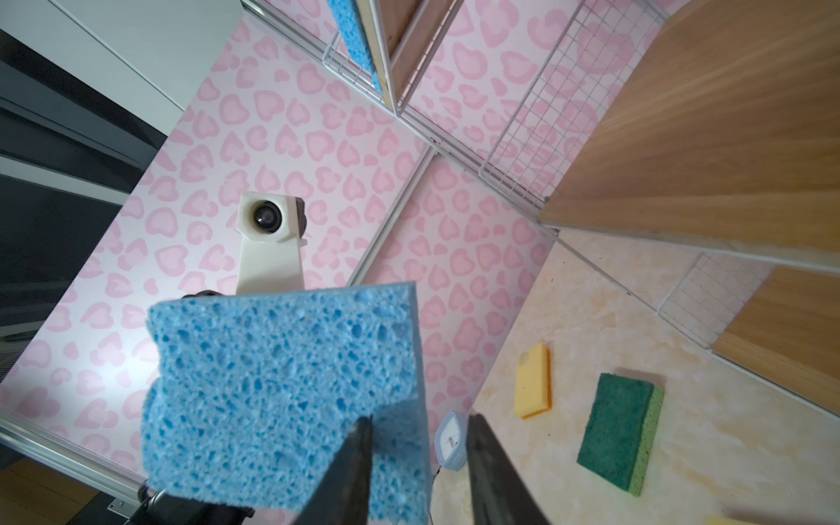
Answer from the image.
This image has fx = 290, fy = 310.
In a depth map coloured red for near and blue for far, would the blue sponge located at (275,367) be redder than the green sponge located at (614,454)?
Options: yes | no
yes
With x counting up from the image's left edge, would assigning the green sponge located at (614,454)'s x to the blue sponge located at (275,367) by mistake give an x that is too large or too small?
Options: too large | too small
too large
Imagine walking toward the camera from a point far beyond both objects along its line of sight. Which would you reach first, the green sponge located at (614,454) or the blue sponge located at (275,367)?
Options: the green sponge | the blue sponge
the green sponge
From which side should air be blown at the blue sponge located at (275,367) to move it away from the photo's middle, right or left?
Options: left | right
right
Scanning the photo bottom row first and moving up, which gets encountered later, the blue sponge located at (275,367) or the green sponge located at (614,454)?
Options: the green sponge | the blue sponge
the blue sponge
